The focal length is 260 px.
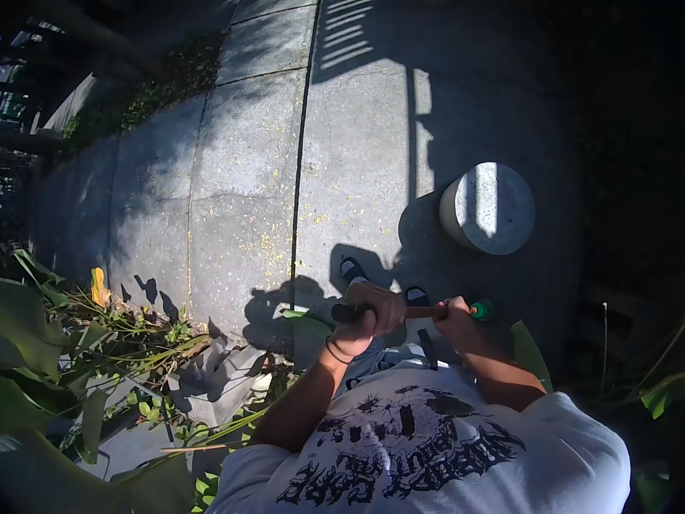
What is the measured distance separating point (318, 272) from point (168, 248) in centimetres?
141.4

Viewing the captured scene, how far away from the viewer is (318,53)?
136.8 cm

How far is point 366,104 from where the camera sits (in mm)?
1381

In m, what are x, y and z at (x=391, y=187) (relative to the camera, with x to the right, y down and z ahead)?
(0.271, -0.382, 1.406)

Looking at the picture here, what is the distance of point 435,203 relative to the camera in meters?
1.371

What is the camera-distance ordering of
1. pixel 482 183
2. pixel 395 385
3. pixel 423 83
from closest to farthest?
pixel 395 385, pixel 482 183, pixel 423 83

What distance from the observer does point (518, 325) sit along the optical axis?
2.331ft

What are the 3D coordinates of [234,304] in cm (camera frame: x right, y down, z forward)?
(-80.6, 35.1, 183.3)

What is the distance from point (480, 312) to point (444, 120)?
3.644 ft

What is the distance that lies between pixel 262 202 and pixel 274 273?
48.8 centimetres

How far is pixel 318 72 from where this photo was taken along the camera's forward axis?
139.3cm

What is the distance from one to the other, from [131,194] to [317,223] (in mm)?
1996

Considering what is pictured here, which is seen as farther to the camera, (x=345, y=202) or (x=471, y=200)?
(x=345, y=202)

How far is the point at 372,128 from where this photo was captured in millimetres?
1391

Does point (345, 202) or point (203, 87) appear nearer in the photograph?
point (345, 202)

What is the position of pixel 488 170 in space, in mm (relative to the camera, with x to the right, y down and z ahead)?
(618, -368, 950)

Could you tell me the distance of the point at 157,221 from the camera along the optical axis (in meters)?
1.909

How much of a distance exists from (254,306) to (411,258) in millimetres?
1154

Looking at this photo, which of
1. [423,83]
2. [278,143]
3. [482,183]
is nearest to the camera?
[482,183]

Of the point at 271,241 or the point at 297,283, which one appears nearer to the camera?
the point at 297,283

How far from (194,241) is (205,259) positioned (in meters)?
0.179

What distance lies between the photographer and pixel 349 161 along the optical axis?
56.19 inches

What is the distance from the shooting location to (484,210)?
3.177 ft
